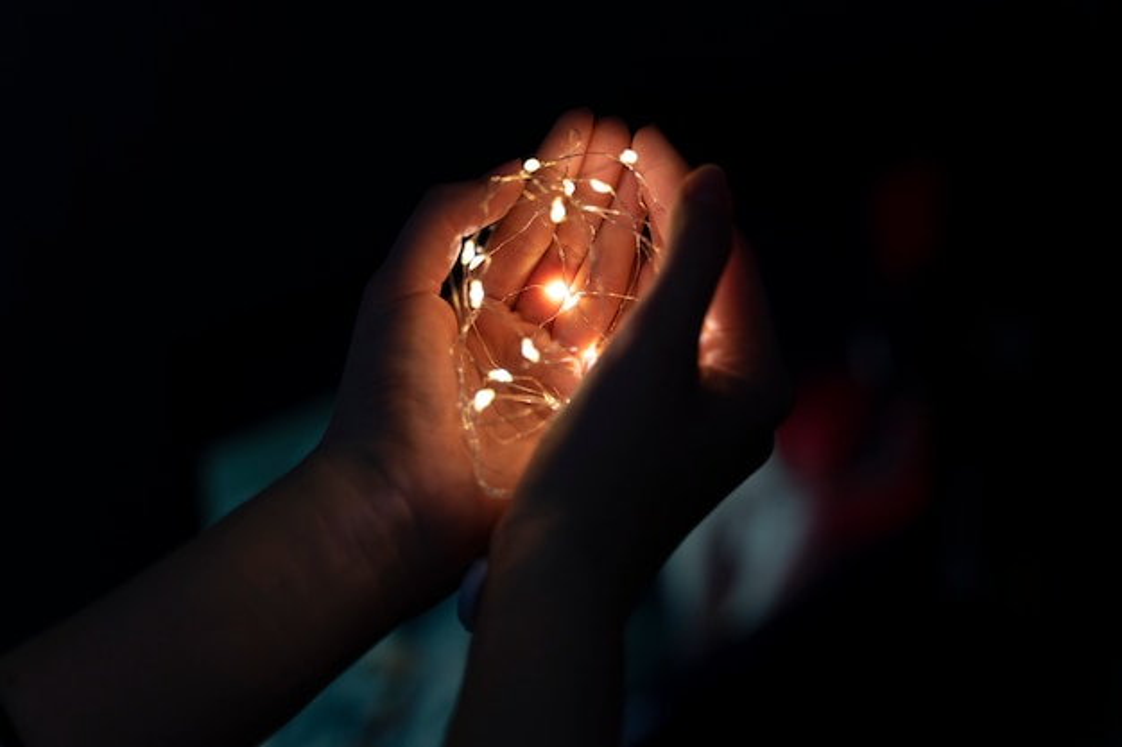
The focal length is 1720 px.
**Question:** Tell me how far into the scene the string light at column 549, row 296 sits, measured from the camera. Answer in cm. Roughly is fine.
**Answer:** 69 centimeters

